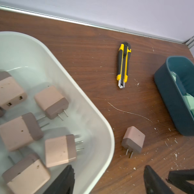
(1) left or right of the jaws: the white bin seen at (96, 121)
Solution: Left
(2) Tell me the horizontal and vertical moves to align the end effector with the knife seen at (123, 64).
Solution: Right 5 centimetres / up 4 centimetres
(3) Determine whether the loose pink plug seen at (134, 140) is positioned to the right of the gripper in the frame.
Solution: Yes
(4) how far forward must the claw go to be level with the knife seen at (123, 64)
Solution: 28 centimetres
